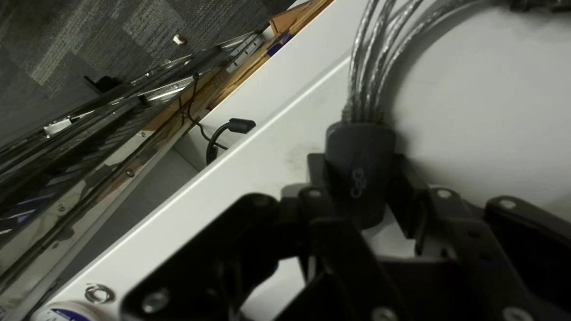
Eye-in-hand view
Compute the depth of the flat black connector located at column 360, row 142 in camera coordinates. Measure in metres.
About 0.148 metres.
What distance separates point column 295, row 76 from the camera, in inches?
About 18.6 inches.
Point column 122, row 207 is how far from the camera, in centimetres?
About 36.5 centimetres.
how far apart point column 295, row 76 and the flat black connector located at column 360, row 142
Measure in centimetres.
About 34.2 centimetres.
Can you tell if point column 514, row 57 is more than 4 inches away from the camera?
Yes.
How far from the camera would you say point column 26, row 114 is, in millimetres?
About 1115 millimetres.
